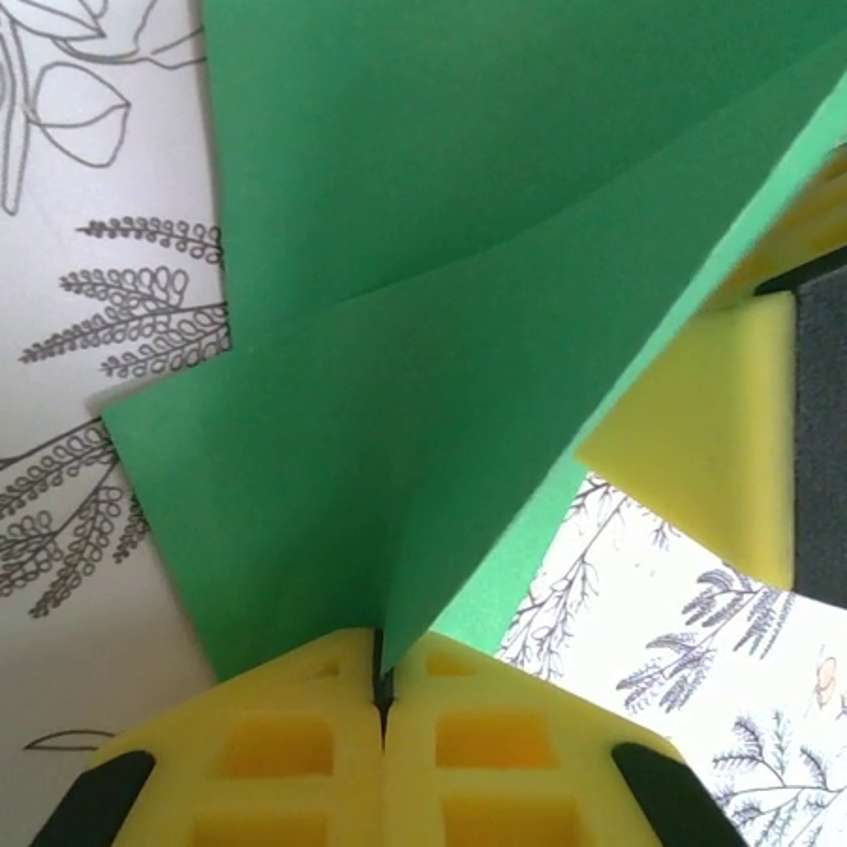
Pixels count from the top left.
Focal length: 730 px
### Which ways, and how much each, should the gripper shift so its fingertips land on the paper at pixel 419,226, in inches? Format: JSON Count right and up and forward as positive.
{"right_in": 0.2, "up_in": 2.0, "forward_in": 0.8}

